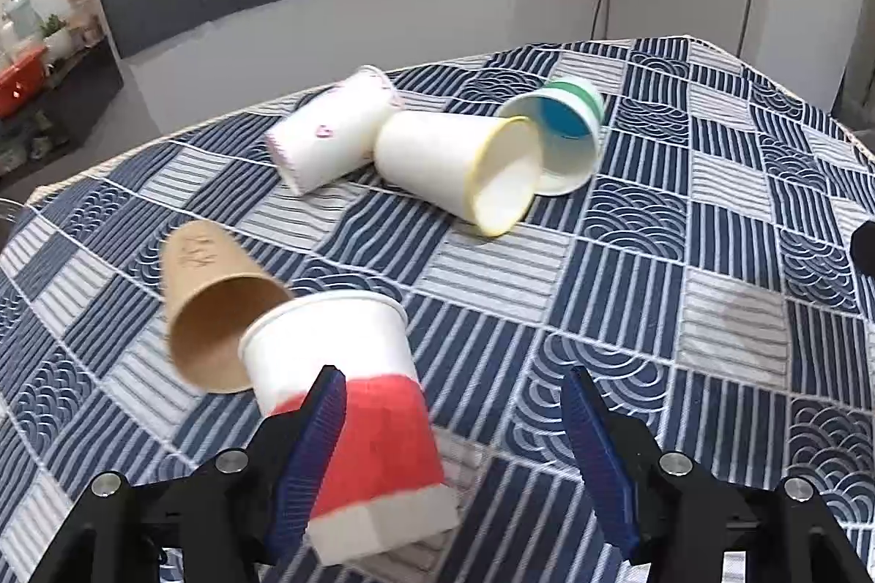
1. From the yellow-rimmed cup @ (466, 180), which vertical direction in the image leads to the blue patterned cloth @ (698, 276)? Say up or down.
down
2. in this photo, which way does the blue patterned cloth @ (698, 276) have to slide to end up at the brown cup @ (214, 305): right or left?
left
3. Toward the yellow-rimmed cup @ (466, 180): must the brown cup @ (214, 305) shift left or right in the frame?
right
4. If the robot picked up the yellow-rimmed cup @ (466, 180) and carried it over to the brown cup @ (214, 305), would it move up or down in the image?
down
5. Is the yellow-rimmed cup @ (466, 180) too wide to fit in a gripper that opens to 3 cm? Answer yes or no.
yes
